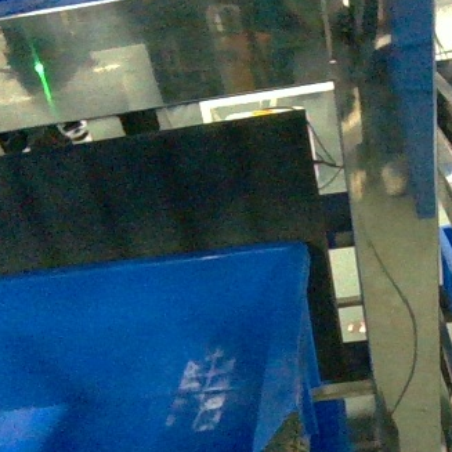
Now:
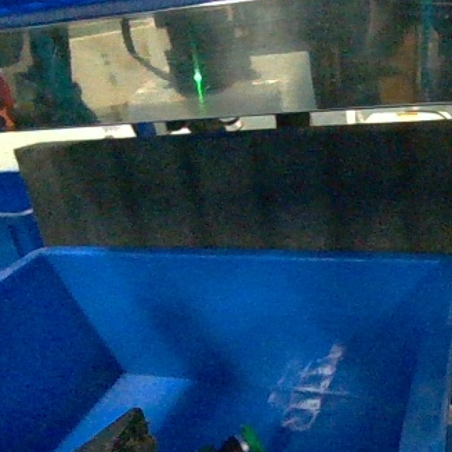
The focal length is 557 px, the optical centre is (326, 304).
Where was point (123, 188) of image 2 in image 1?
out of view
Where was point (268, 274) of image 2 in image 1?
[125, 284]
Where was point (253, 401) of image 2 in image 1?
[133, 414]
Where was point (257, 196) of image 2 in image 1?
[101, 209]
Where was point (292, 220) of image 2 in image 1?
[140, 228]
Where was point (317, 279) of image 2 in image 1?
[174, 282]
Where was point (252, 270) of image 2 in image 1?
[107, 283]
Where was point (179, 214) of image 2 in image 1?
[21, 237]
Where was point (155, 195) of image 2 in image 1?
out of view
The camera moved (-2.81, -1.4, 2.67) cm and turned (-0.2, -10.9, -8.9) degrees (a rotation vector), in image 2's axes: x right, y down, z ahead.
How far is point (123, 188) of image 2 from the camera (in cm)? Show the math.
Match in image 1: out of view, so can't triangulate
Estimated depth ≈ 56.7 cm
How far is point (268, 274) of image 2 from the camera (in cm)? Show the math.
Match in image 1: (125, 284)
Lens distortion: small
With the camera's turn undone = (125, 284) rotated by (0.2, 10.9, 8.9) degrees = (243, 262)
Shift in x = 243 - 268 = -25 px
Pixels from centre = 243 - 326 = -83 px
Depth = (focal length * move right - pixels from centre * move ahead) / shift = (557 * (-2.81) - (-83) * 2.67) / (-25) = (-1565.17 - (-221.61)) / (-25) = -1343.56 / (-25) = 53.7 cm
